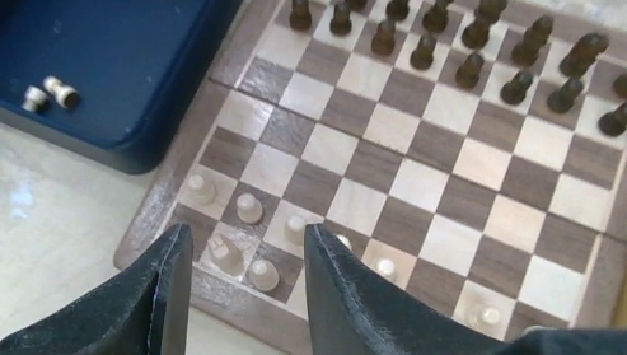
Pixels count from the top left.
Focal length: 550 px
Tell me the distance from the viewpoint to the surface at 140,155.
Around 14.2 inches.
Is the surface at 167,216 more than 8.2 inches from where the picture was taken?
Yes.
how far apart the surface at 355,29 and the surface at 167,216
Around 7.3 inches.
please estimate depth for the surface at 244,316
Around 13.2 inches.
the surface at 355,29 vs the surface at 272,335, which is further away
The surface at 355,29.
